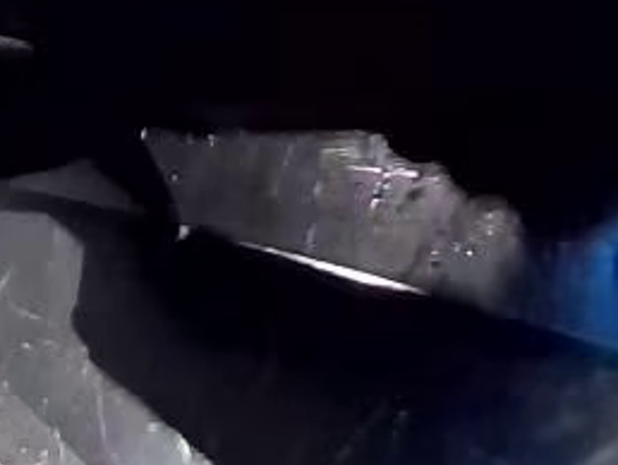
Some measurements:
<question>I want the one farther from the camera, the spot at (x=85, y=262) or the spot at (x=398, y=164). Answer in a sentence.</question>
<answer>My answer is the spot at (x=85, y=262).</answer>
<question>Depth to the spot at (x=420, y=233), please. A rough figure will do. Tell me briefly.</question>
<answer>Roughly 3in.</answer>
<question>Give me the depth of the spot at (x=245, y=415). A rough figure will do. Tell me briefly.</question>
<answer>Somewhere near 3in.</answer>
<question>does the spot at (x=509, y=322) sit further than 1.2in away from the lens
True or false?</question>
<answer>True</answer>
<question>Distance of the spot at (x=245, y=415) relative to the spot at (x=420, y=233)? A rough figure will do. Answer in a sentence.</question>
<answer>My estimate is 1in.</answer>
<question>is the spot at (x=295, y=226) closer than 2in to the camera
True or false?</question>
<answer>False</answer>
